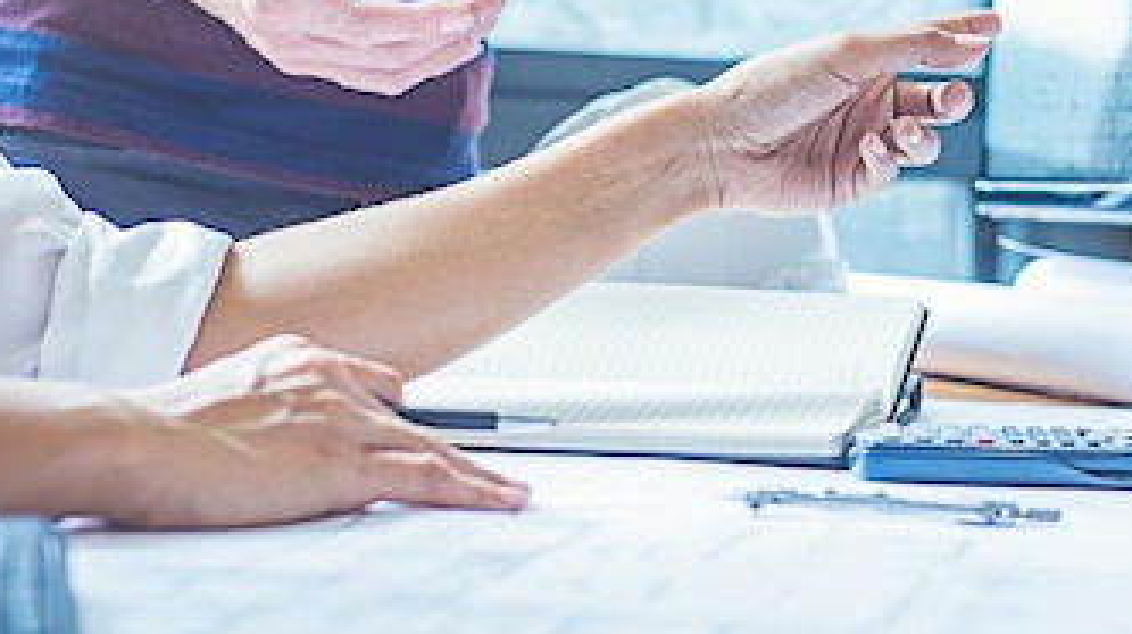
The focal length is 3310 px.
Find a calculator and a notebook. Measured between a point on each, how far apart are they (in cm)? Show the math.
Calculator: pixel (1065, 455), depth ≈ 147.1 cm
Notebook: pixel (693, 373), depth ≈ 168.4 cm
Offset in the image plane ≈ 17.6 cm
Depth offset = 168.4 − 147.1 = 21.3 cm
Distance = √(offset in the image plane² + depth offset²) = √(17.6² + 21.3²) = 27.6 cm
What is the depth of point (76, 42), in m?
1.777
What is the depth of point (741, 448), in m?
1.526
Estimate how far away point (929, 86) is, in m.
1.707
